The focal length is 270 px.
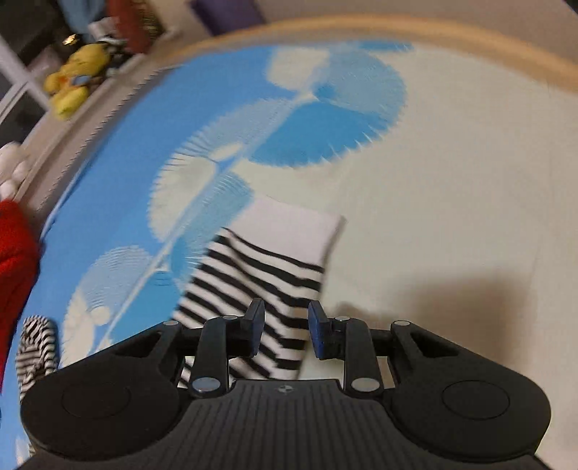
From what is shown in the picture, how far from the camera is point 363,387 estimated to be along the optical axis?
5.6 centimetres

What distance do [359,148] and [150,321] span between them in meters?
0.289

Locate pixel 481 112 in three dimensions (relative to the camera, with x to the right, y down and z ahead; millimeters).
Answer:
(214, -144, 216)

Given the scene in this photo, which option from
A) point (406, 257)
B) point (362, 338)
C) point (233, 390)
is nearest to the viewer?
point (233, 390)

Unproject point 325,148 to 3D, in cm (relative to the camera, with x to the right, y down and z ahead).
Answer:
(3.9, -10.1, 27.5)

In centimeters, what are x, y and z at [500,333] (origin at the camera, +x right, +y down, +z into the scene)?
(14.6, 6.2, 13.5)

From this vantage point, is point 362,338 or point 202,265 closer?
point 362,338

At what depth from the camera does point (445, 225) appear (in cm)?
18.7

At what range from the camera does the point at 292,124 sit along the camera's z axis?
1.040 ft

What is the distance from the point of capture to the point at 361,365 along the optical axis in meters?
0.066

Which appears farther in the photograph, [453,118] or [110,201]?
[110,201]

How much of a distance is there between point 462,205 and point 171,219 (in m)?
0.324

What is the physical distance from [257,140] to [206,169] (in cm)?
8.1

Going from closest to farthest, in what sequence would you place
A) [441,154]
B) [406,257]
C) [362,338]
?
[362,338], [406,257], [441,154]

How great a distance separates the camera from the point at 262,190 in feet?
0.924

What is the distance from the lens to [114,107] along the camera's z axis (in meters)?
0.838

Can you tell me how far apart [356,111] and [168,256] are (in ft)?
0.914

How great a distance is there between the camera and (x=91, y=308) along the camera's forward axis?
1.049 ft

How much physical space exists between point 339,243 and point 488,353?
146 millimetres

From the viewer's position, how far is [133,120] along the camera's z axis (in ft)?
2.087

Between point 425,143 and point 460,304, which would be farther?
point 425,143

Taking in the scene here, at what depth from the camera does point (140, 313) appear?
0.893 ft

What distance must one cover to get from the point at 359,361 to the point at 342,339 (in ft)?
0.085
